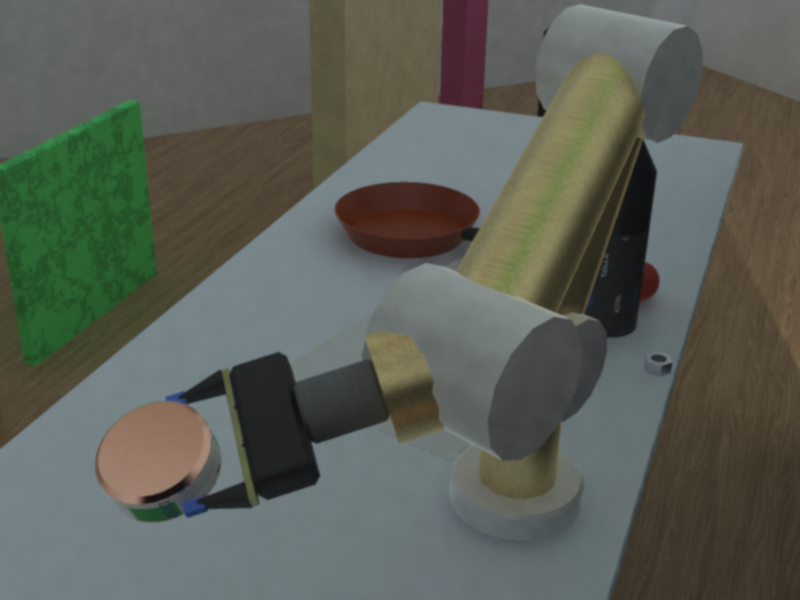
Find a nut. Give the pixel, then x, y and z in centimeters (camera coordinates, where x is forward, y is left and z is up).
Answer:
(658, 363), at (142.0, -33.7, -8.3)

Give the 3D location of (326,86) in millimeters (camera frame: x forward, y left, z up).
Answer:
(2772, 187, 544)

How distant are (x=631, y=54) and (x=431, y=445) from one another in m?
0.52

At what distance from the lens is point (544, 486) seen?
114.0cm

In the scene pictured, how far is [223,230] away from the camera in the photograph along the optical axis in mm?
3469

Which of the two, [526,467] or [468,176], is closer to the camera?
[526,467]

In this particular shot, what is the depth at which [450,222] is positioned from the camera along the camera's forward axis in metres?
1.85

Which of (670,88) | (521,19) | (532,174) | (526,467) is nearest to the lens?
(532,174)

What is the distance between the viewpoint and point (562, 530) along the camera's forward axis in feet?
3.73

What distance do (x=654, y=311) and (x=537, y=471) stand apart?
1.760 ft

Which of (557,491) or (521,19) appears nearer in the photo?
(557,491)

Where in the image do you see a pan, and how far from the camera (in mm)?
(407, 218), 1859 mm

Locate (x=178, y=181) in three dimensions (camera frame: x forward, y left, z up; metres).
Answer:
(3.834, 0.780, 0.417)

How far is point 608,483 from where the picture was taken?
1.22 meters

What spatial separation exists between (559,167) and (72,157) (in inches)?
81.26

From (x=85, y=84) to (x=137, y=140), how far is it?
1223mm

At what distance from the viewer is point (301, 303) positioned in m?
1.59

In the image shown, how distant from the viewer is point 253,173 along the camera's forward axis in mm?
3913

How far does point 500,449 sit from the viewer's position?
2.462 feet
